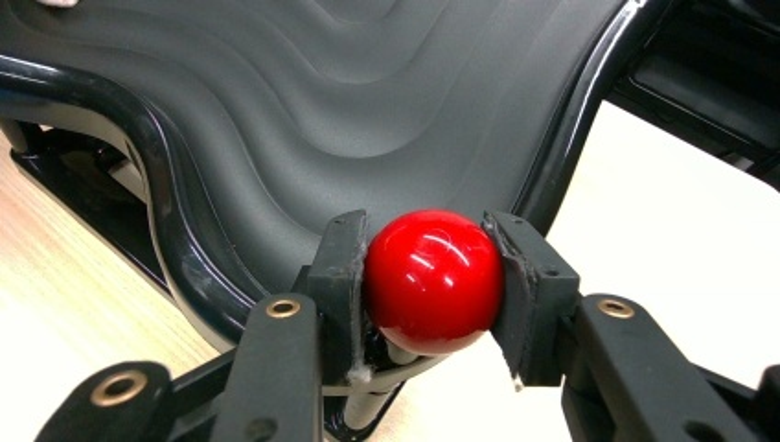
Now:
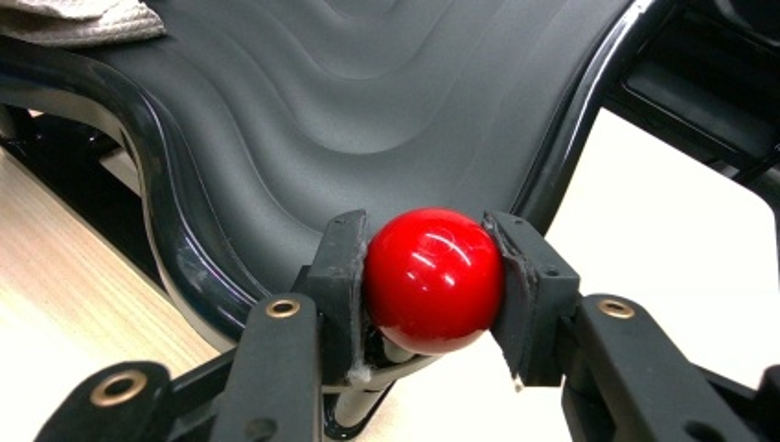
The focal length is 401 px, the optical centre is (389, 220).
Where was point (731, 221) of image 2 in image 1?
[743, 214]
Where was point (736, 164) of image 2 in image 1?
[750, 156]
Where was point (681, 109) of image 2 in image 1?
[691, 102]
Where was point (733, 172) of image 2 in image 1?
[747, 164]
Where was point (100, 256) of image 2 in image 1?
[114, 262]
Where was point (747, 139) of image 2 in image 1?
[761, 130]
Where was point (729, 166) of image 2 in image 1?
[743, 158]
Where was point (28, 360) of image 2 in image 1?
[48, 364]
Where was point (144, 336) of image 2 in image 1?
[158, 339]
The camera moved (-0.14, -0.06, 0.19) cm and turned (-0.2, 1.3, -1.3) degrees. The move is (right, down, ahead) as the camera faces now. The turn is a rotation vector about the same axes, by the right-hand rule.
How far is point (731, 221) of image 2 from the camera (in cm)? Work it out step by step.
Match in image 1: (743, 214)
Lens distortion: small
With the camera's turn undone = (743, 214) rotated by (0.2, -1.3, 1.3) degrees = (727, 221)
Shift in x = 727 - 731 = -4 px, too small to triangulate
Depth by eye ≈ 37.7 cm
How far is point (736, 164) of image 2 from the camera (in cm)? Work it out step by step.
Match in image 1: (750, 156)
Lens distortion: small
With the camera's turn undone = (750, 156) rotated by (0.2, -1.3, 1.3) degrees = (735, 164)
Shift in x = 735 - 736 = -1 px, too small to triangulate
Depth by eye ≈ 100.8 cm
